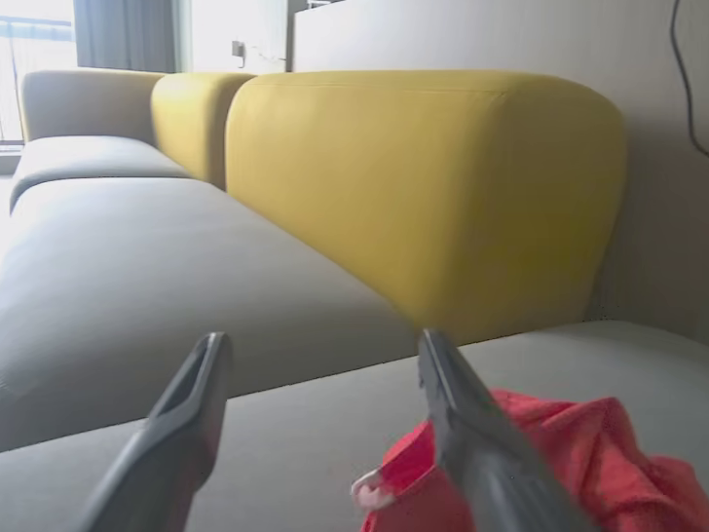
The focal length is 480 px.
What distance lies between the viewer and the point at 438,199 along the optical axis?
67.7cm

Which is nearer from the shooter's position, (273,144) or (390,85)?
(390,85)

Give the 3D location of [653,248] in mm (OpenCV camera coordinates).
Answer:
(431, -25, 716)

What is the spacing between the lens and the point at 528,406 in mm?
278

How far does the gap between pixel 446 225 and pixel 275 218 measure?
1.845ft

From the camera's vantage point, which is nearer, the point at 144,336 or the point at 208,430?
the point at 208,430

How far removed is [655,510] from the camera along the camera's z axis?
22.3 cm

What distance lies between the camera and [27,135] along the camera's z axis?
2122 millimetres

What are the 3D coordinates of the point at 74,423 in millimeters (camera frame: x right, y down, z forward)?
(-294, 165, 474)

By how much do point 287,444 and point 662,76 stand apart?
27.84 inches

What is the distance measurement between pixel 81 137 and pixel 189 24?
1.027 m

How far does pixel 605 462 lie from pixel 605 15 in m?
0.748

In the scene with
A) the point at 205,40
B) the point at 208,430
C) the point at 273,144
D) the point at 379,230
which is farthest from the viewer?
the point at 205,40

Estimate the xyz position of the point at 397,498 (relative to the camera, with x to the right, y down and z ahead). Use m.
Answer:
(0.022, 0.119, 0.245)

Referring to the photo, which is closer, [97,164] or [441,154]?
[441,154]

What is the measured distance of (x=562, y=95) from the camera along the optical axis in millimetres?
649

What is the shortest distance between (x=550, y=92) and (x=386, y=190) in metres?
0.266

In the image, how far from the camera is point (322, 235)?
94.4cm

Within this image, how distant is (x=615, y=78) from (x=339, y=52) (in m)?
0.881

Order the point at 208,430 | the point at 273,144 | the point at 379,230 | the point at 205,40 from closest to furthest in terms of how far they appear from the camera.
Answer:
the point at 208,430
the point at 379,230
the point at 273,144
the point at 205,40

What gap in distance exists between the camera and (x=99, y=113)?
7.139 feet

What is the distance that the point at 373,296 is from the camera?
73.8 centimetres

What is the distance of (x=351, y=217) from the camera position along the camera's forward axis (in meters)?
0.857
